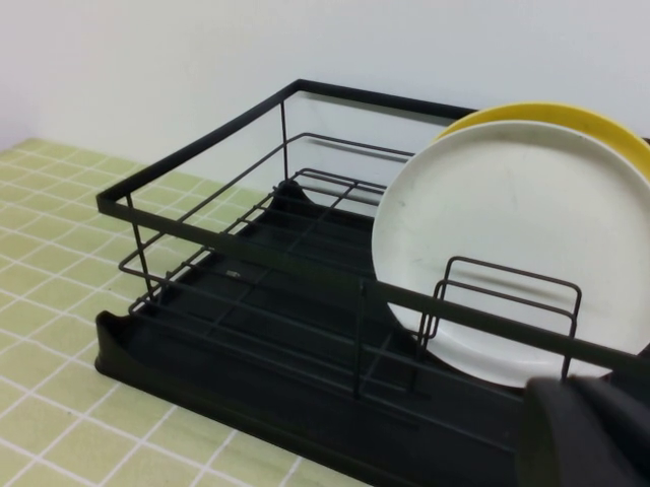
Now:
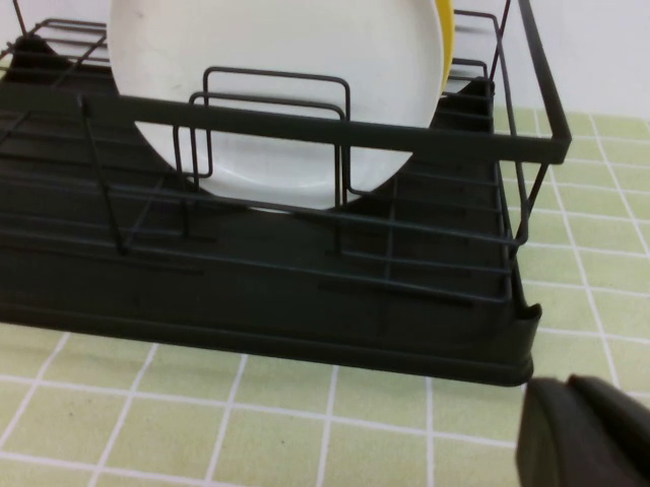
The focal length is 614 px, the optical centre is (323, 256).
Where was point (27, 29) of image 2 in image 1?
[289, 176]
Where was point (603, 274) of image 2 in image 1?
out of view
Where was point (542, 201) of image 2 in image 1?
out of view
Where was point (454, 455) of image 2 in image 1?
out of view
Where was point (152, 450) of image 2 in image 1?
out of view
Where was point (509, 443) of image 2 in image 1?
out of view
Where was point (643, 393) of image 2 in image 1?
out of view
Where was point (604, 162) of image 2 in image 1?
out of view
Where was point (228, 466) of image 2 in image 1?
out of view
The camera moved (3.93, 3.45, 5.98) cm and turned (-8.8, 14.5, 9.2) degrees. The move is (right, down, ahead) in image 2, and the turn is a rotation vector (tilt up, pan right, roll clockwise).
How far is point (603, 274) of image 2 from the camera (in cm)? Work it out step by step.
Same point in image 1: out of view, so can't triangulate
Depth by eye ≈ 39.9 cm
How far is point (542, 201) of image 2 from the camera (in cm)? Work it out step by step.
Same point in image 1: out of view, so can't triangulate
Depth by eye ≈ 46.3 cm
